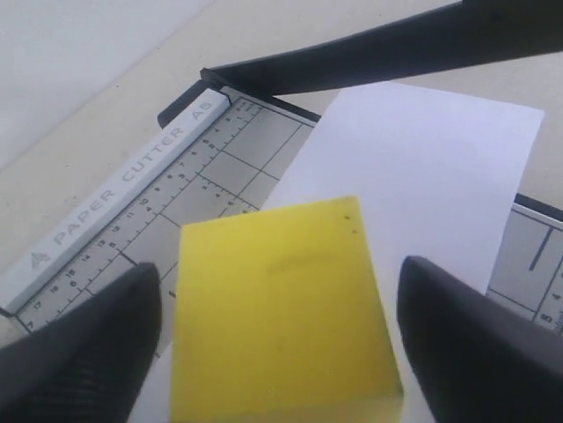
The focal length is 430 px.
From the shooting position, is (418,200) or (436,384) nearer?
(436,384)

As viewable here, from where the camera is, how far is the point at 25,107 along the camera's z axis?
34.3cm

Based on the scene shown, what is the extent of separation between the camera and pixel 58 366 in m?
0.07

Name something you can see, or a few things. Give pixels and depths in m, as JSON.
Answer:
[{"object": "cutter blade", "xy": [395, 48], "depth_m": 0.187}, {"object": "white rule", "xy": [123, 189], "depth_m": 0.247}, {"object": "yellow cube", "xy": [282, 326], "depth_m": 0.129}, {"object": "grey gridded trimmer", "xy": [220, 167], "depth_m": 0.251}, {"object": "paper", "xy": [423, 167], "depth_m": 0.227}]

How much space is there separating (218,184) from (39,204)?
0.16 meters

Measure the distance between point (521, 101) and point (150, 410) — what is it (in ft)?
0.93

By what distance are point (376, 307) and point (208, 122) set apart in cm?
17.9

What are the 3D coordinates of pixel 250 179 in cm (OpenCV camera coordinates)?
(-1.7, -0.7, 24.2)

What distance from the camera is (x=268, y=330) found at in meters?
0.13

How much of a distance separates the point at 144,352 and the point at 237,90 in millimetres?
201

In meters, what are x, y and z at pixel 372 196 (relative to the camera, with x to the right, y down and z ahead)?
(0.047, 0.003, 0.222)

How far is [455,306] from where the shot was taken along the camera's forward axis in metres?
0.09

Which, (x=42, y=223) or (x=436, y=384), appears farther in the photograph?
(x=42, y=223)

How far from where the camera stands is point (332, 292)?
5.23 inches

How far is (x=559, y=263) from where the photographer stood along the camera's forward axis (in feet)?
0.59

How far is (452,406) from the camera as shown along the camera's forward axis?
0.295ft

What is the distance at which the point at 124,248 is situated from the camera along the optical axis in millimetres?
232
